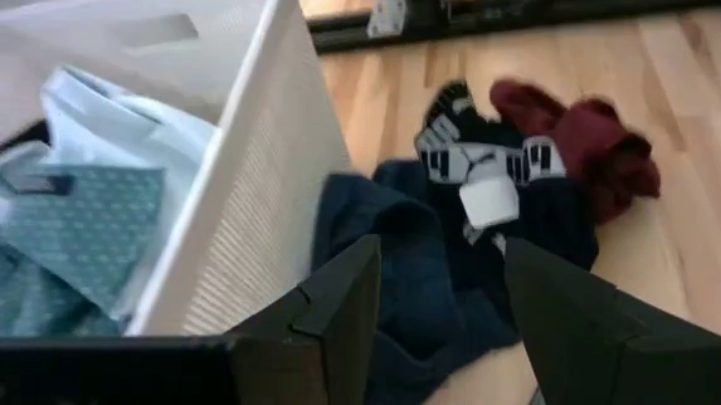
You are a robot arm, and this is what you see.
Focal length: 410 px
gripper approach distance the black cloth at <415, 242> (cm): 19.0
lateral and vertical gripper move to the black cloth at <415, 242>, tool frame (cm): 0.3 to the left, then 9.9 down
